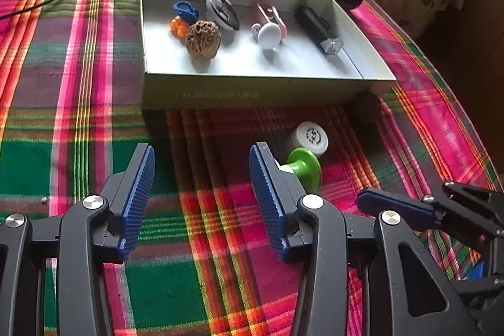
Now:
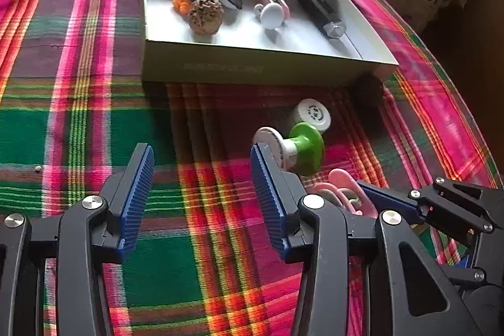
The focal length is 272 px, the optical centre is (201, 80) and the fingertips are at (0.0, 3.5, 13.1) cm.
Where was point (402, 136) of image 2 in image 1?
[400, 150]
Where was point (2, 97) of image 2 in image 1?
[5, 128]
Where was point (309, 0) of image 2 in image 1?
[306, 17]
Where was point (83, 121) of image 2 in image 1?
[86, 152]
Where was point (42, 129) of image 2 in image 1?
[46, 160]
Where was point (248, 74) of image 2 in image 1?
[245, 99]
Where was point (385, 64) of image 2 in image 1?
[383, 80]
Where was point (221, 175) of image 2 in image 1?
[222, 201]
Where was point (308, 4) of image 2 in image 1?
[305, 20]
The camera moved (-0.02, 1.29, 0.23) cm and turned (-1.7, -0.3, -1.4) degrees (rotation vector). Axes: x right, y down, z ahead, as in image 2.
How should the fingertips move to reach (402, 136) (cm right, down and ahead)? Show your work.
Same point in image 1: (400, 150)
Lens distortion: too large to triangulate
Depth ≈ 20.7 cm
Right of the camera ≈ 19.4 cm
Down from the camera ≈ 5.4 cm
From the fingertips = (right, down, depth) − fingertips = (19.4, 5.4, 20.7) − (0.0, 3.5, 13.1) = (19.4, 1.9, 7.6) cm
Is that point where the fingertips would close? no
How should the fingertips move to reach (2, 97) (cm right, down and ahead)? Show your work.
Same point in image 1: (5, 128)
Lens distortion: too large to triangulate
Depth ≈ 14.3 cm
Right of the camera ≈ -13.0 cm
Down from the camera ≈ 1.1 cm
From the fingertips = (right, down, depth) − fingertips = (-13.0, 1.1, 14.3) − (0.0, 3.5, 13.1) = (-13.0, -2.4, 1.2) cm
Is that point where the fingertips would close? no
